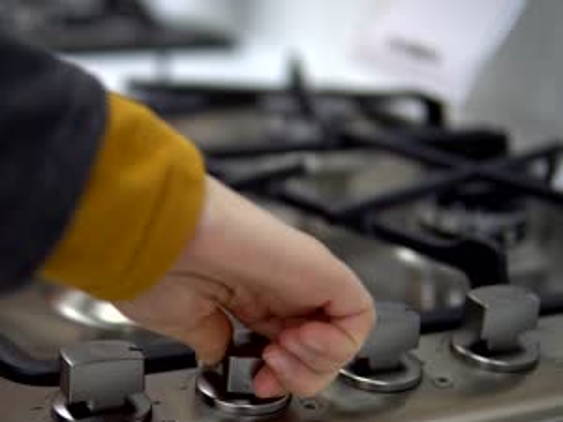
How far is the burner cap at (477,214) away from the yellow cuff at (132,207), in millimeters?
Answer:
Around 487 millimeters.
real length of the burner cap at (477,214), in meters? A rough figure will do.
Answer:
0.08 meters or so.
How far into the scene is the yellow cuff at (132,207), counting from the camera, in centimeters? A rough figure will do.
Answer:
72 centimeters from the camera.
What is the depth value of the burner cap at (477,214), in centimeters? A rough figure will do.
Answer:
That's 114 centimeters.
